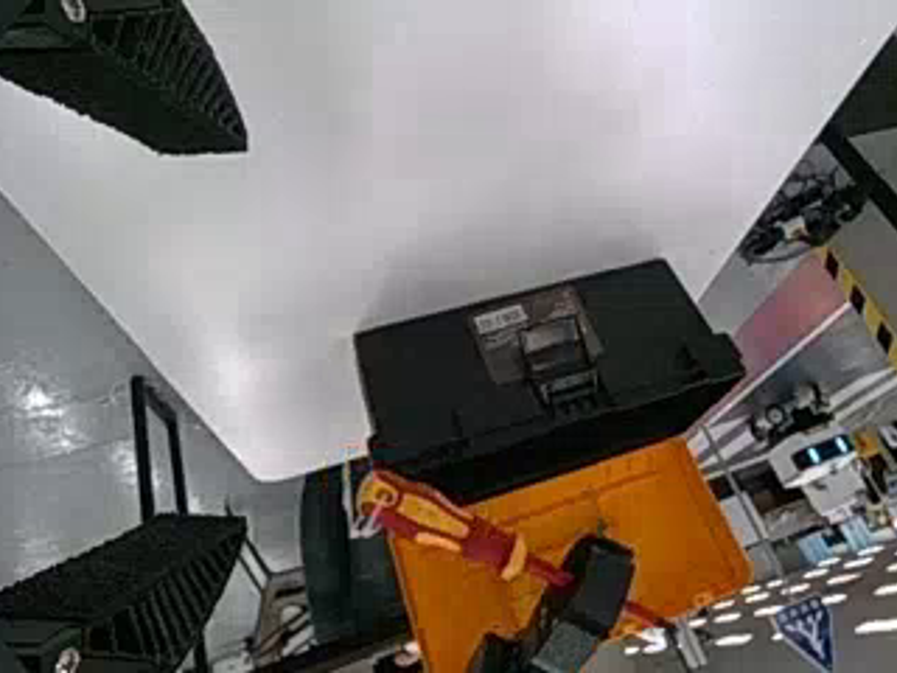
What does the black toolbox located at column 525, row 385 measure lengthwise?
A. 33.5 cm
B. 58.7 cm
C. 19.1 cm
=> A
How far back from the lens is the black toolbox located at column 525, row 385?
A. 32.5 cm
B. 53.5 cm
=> B
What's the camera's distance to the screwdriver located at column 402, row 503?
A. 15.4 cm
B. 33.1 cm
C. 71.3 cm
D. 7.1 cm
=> B
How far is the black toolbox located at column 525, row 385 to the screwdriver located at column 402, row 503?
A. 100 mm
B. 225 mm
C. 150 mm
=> B
